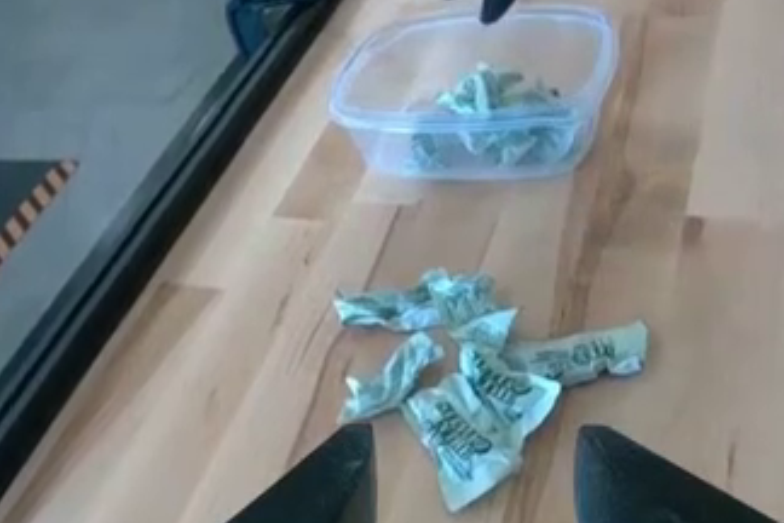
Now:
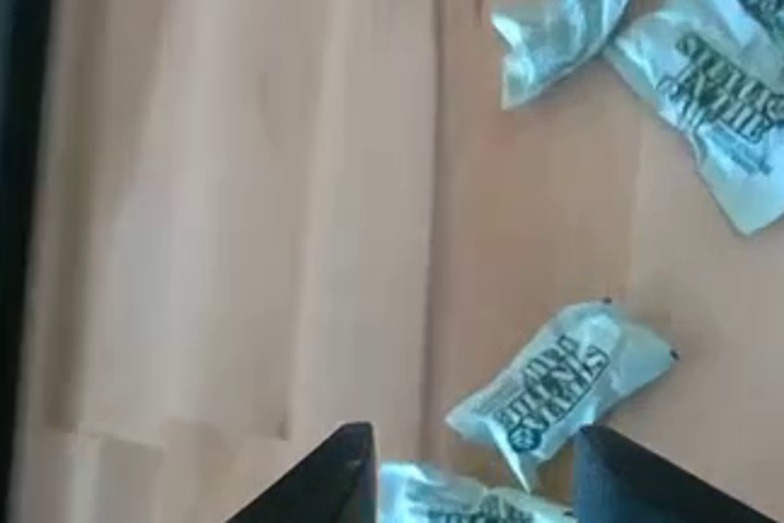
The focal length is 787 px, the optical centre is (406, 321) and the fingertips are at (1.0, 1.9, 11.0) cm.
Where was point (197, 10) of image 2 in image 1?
[192, 347]
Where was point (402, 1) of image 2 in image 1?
[305, 363]
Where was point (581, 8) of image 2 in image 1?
[390, 378]
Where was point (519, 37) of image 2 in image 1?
[356, 389]
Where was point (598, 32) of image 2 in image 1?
[397, 393]
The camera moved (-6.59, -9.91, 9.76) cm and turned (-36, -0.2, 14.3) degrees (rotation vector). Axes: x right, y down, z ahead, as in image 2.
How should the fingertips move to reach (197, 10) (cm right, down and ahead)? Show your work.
In image 1: (192, 347)
Lens distortion: small
Without the rotation = (192, 347) rotated by (36, 0.2, -14.3) degrees = (102, -136)
Parallax in y = -136 - 10 = -146 px
Pixels from centre = -136 - 321 = -457 px
Depth = (focal length * move down - pixels from centre * move ahead) / parallax = (787 * (-9.91) - (-457) * 9.76) / (-146) = (-7799.17 - (-4460.32)) / (-146) = -3338.85 / (-146) = 22.9 cm
Right of the camera = (x - centre x) * depth / focal length = (197 - 406) * 22.9 / 787 = -6.1 cm
Down from the camera = (y - centre y) * depth / focal length = (10 - 321) * 22.9 / 787 = -9.0 cm
From the fingertips = (right, down, depth) - fingertips = (-6.1, -9.0, 22.9) - (1.0, 1.9, 11.0) = (-7.1, -10.9, 11.9) cm
If I closed now, would that point be between the fingertips? no
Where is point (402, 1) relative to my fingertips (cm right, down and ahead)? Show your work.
In image 1: (305, 363)
Lens distortion: small
Without the rotation = (305, 363) rotated by (36, 0.2, -14.3) degrees = (236, -151)
Parallax in x = 236 - 402 = -166 px
Pixels from centre = 236 - 406 = -170 px
Depth = (focal length * move right - pixels from centre * move ahead) / parallax = (787 * (-6.59) - (-170) * 9.76) / (-166) = (-5186.33 - (-1659.2)) / (-166) = -3527.13 / (-166) = 21.2 cm
Right of the camera = (x - centre x) * depth / focal length = (402 - 406) * 21.2 / 787 = -0.1 cm
Down from the camera = (y - centre y) * depth / focal length = (1 - 321) * 21.2 / 787 = -8.6 cm
From the fingertips = (right, down, depth) - fingertips = (-0.1, -8.6, 21.2) - (1.0, 1.9, 11.0) = (-1.1, -10.5, 10.2) cm
If I closed now, would that point be between the fingertips? no
